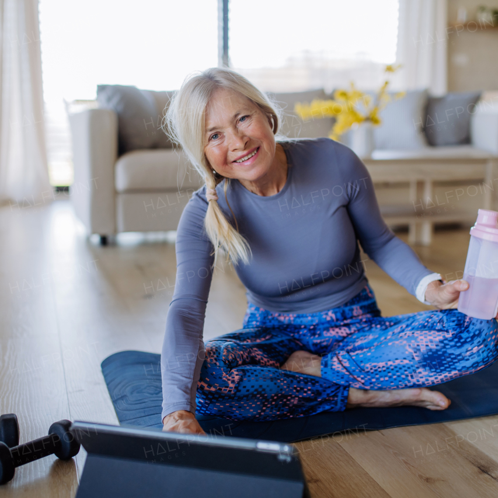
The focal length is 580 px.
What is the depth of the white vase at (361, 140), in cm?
278.7
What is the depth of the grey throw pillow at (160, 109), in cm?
325.8
